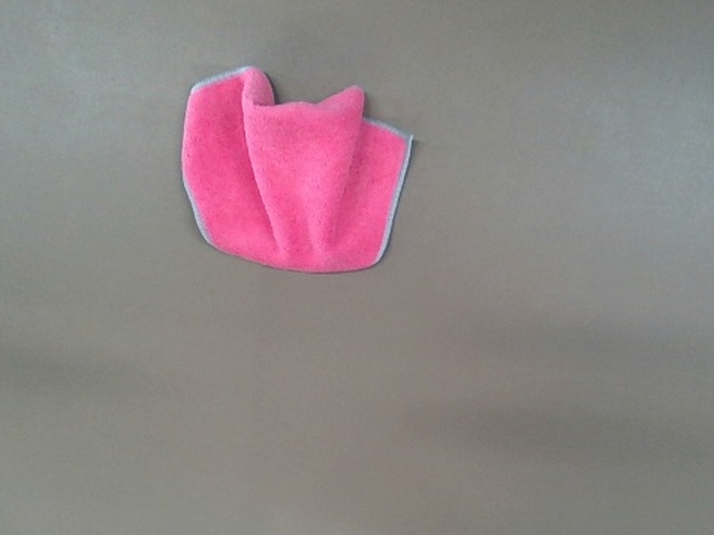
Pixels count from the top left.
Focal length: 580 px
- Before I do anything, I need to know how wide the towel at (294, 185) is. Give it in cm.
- Approx. 19.8 centimeters.
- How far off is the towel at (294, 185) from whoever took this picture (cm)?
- Approx. 50.1 centimeters.
